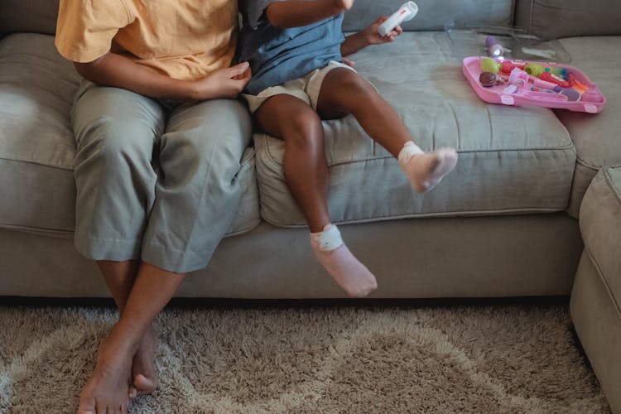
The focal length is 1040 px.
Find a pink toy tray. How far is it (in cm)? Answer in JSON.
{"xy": [531, 96], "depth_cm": 225.9}
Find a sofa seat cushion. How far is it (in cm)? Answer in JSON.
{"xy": [433, 119], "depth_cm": 219.4}
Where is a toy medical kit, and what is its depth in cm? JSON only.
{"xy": [533, 84], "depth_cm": 232.4}
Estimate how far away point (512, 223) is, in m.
2.226
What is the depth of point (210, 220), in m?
2.090
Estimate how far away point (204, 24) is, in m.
2.244
